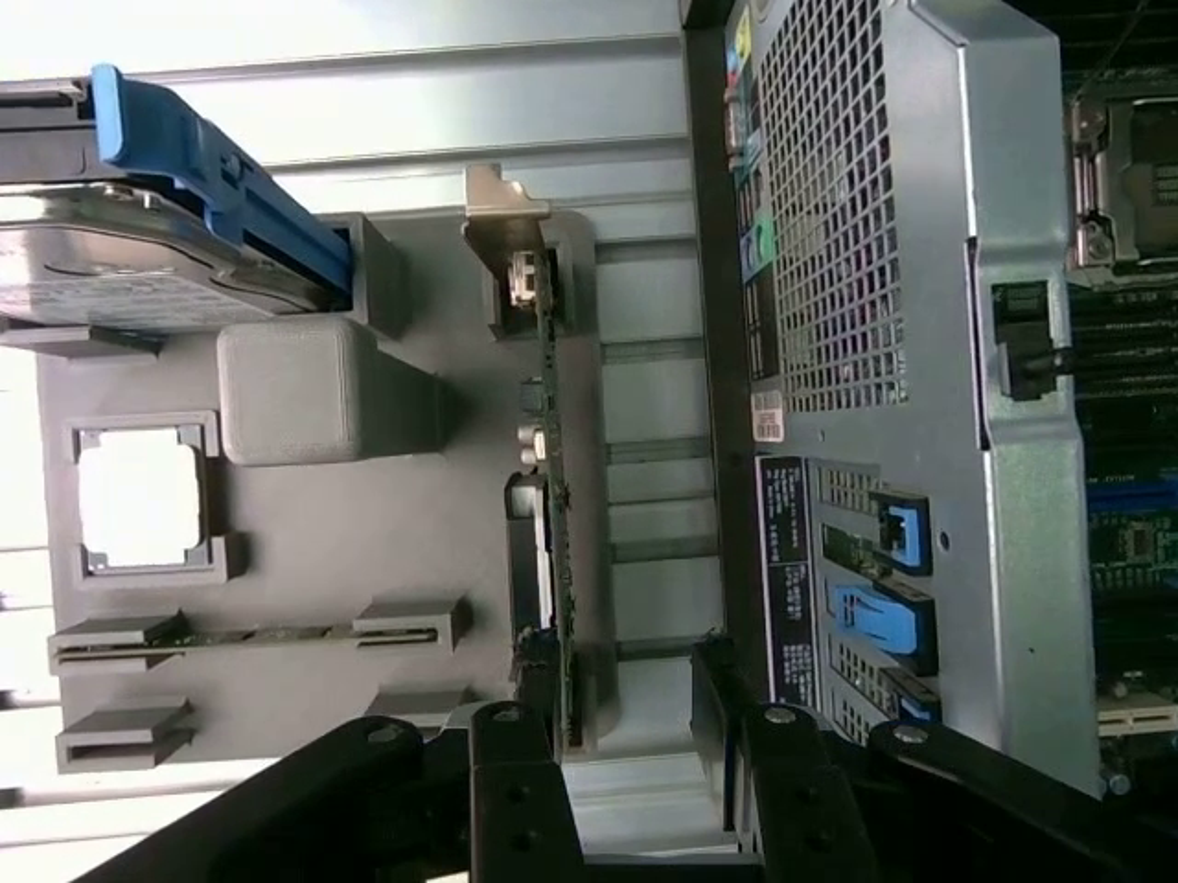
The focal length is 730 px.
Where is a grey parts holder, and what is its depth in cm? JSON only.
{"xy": [313, 394], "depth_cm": 14.2}
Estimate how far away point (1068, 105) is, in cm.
26.5
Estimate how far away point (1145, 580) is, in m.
0.273
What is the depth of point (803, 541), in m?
0.272
